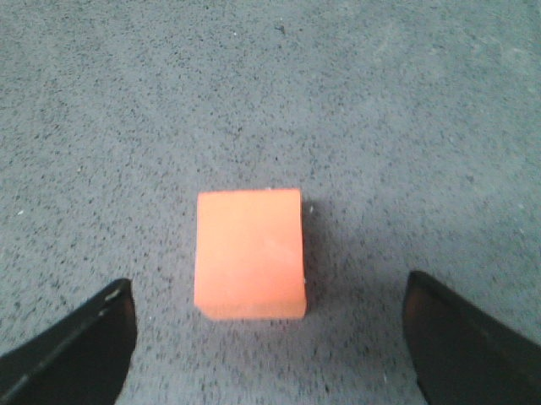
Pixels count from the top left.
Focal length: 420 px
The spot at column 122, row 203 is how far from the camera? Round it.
31 centimeters
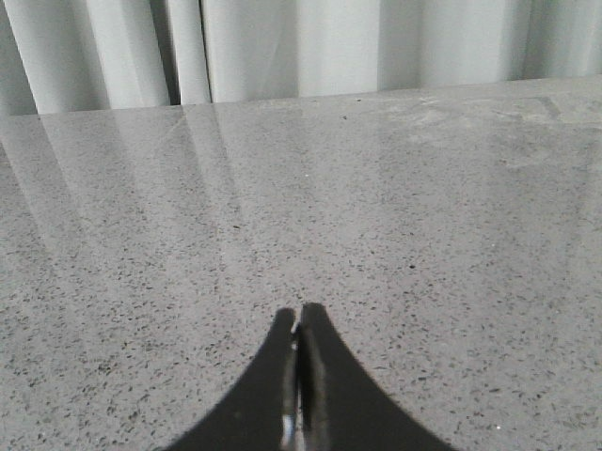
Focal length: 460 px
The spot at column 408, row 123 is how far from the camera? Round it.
50 centimeters
